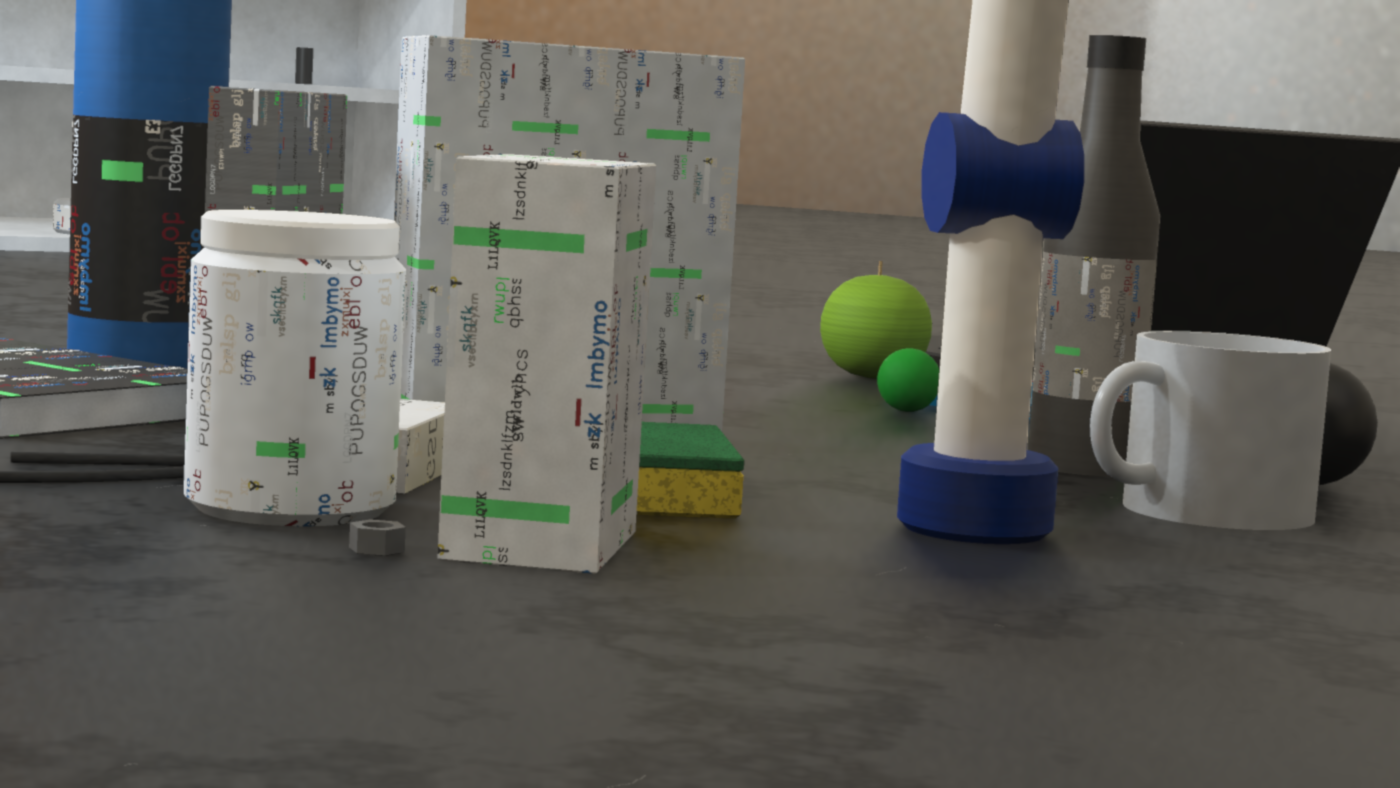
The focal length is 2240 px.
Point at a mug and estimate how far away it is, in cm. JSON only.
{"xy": [1218, 429], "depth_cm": 104.5}
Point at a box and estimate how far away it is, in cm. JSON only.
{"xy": [545, 360], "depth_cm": 85.1}
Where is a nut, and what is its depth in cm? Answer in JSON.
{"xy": [377, 537], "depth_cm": 86.7}
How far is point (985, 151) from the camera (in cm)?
95.5
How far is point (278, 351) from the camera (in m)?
0.90
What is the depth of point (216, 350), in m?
0.91
